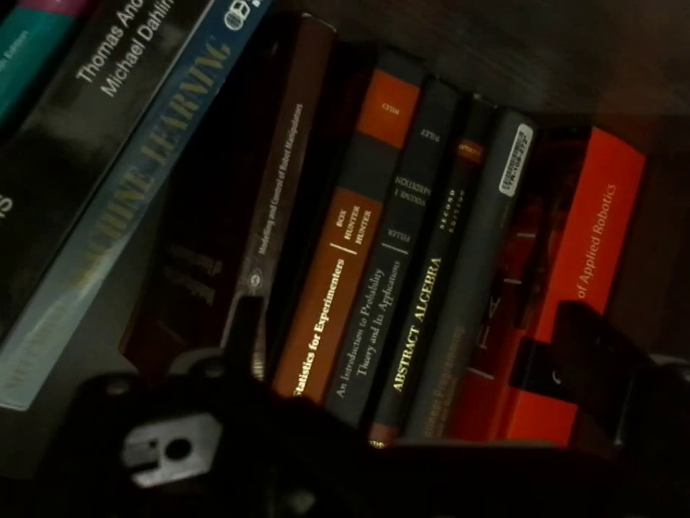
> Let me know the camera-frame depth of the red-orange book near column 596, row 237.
From the viewpoint of this photo, the red-orange book near column 596, row 237 is 12.8 in away.
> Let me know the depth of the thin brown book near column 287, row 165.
From the viewpoint of this photo, the thin brown book near column 287, row 165 is 11.1 in away.
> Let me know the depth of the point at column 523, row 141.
From the viewpoint of this photo, the point at column 523, row 141 is 13.0 in away.
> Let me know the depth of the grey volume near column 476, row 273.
From the viewpoint of this photo, the grey volume near column 476, row 273 is 12.7 in away.
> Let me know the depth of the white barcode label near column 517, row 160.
From the viewpoint of this photo, the white barcode label near column 517, row 160 is 12.9 in away.
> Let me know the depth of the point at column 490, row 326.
From the viewpoint of this photo, the point at column 490, row 326 is 13.1 in away.
